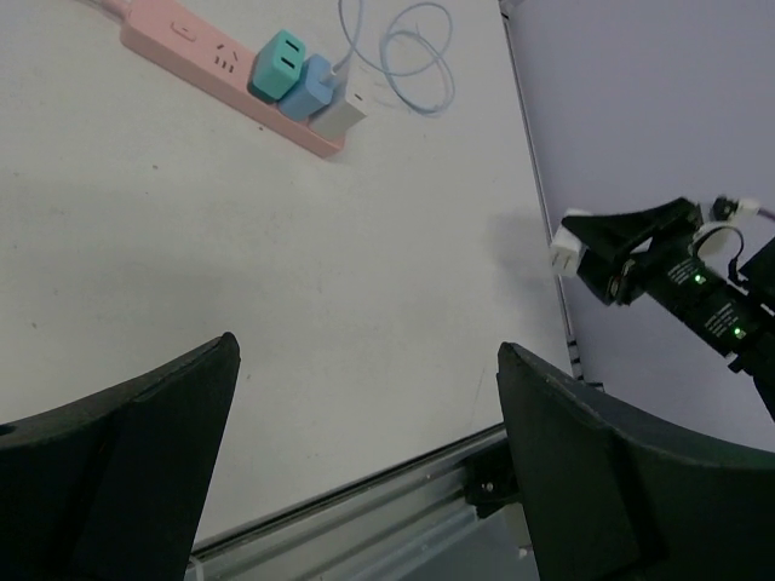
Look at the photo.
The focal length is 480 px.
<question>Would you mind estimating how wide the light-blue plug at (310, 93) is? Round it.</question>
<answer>approx. 1 inch</answer>
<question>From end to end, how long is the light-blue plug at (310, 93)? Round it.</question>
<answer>approx. 2 inches</answer>
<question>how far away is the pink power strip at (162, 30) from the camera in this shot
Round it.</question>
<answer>approx. 14 inches</answer>
